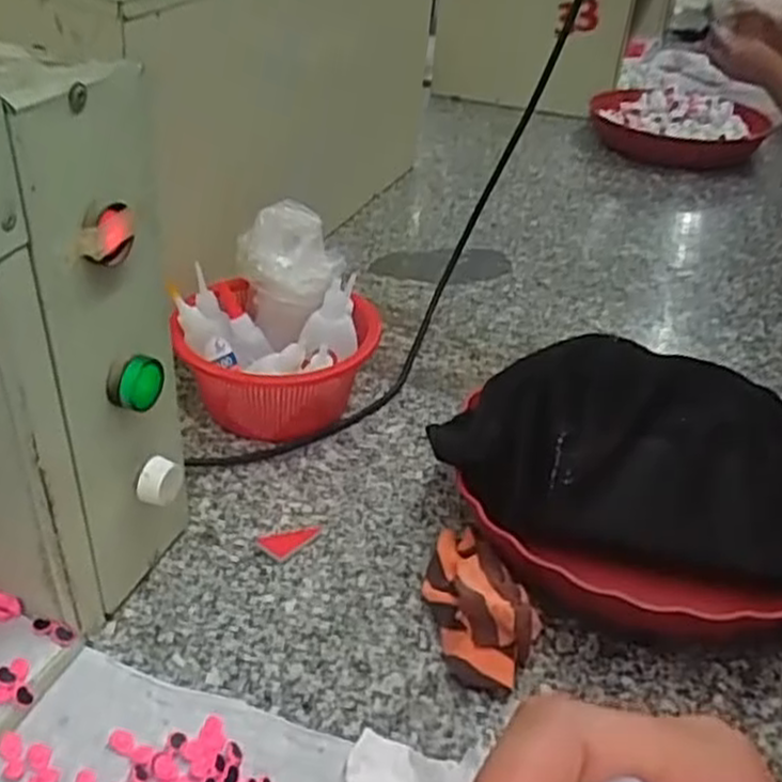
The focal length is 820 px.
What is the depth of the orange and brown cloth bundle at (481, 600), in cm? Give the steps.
Opposite edges: (442, 529), (514, 687)
Actual span ≈ 9.9 cm
Apparent span = √((514 − 442)² + (687 − 529)²) = 174 px
Depth = focal length × actual span ÷ apparent span = 820 × 9.9 ÷ 174 = 46.7 cm
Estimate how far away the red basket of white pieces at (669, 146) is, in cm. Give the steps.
Opposite edges: (589, 104), (772, 132)
Actual span ≈ 26.5 cm
Apparent span = √((772 − 589)² + (132 − 104)²) = 185 px
Depth = focal length × actual span ÷ apparent span = 820 × 26.5 ÷ 185 = 117.5 cm
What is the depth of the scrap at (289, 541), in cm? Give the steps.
Opposite edges: (257, 543), (320, 531)
Actual span ≈ 4.1 cm
Apparent span = √((320 − 257)² + (543 − 531)²) = 64 px
Depth = focal length × actual span ÷ apparent span = 820 × 4.1 ÷ 64 = 52.5 cm
